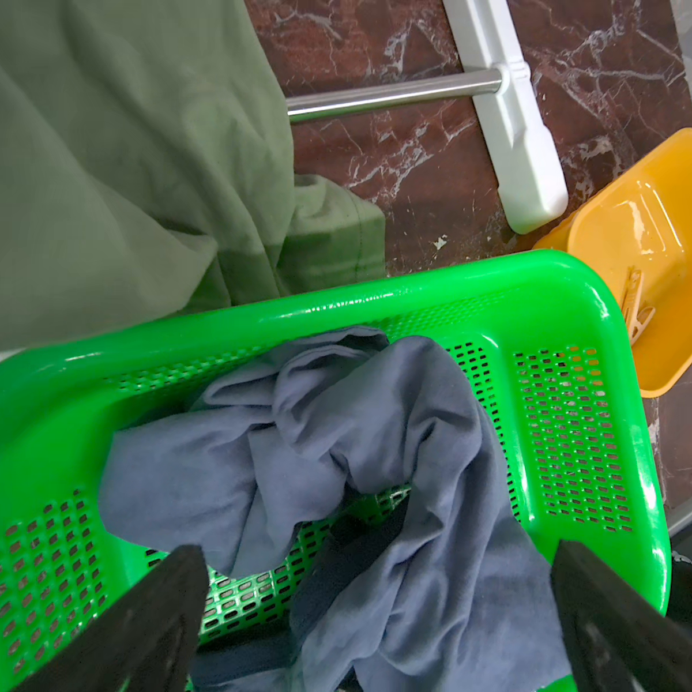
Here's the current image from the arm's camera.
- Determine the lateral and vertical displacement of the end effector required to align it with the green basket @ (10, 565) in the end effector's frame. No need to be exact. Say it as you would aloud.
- Left by fifteen centimetres, down by six centimetres
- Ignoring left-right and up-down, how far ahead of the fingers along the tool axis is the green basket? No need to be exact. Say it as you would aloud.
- Four centimetres
